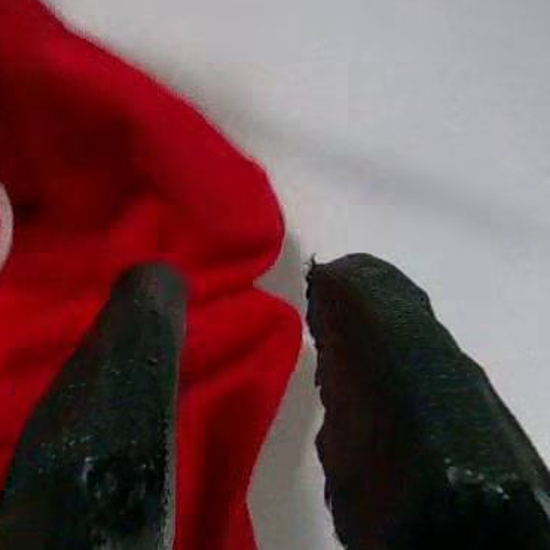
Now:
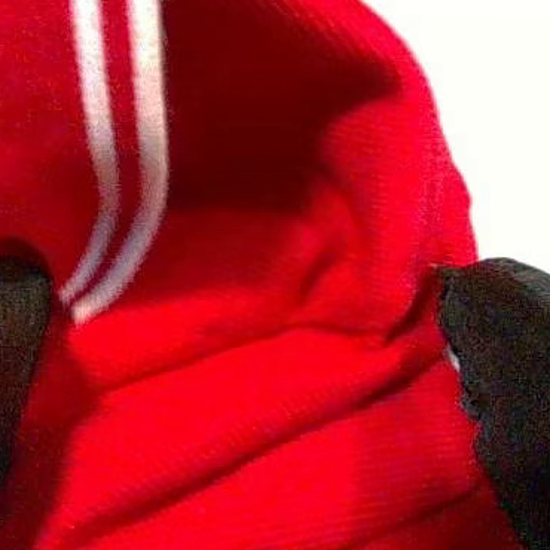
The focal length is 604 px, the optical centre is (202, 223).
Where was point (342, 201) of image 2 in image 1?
[133, 202]
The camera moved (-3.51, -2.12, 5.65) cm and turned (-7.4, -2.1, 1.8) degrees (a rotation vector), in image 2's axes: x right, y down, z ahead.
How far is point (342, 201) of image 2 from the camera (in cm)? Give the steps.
Same point in image 1: (133, 202)
Lens distortion: small
Without the rotation = (133, 202) rotated by (7.4, 2.1, -1.8) degrees = (153, 125)
Parallax in x = 153 - 342 = -189 px
Pixels from centre = 153 - 202 = -49 px
Depth = (focal length * move right - pixels from centre * move ahead) / parallax = (604 * (-3.51) - (-49) * 5.65) / (-189) = (-2120.04 - (-276.85)) / (-189) = -1843.19 / (-189) = 9.8 cm
